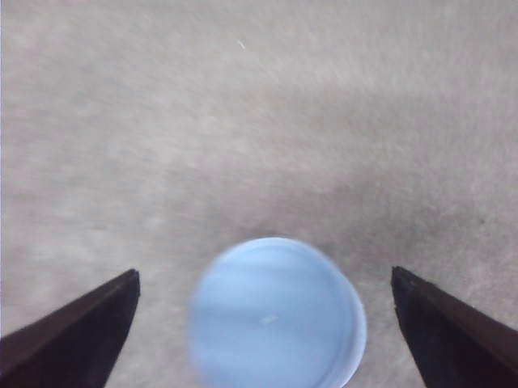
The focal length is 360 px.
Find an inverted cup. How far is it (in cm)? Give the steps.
Location: (277, 312)
Edges: (188, 312), (364, 312)
Apparent span = 364 − 188 = 176 px
Physical span ≈ 6.0 cm
Distance from the camera = focal length × physical span / apparent span = 360 × 6.0 / 176 = 12.3 cm
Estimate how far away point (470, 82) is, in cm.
26.1
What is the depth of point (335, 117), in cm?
26.6
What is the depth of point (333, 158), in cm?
25.5
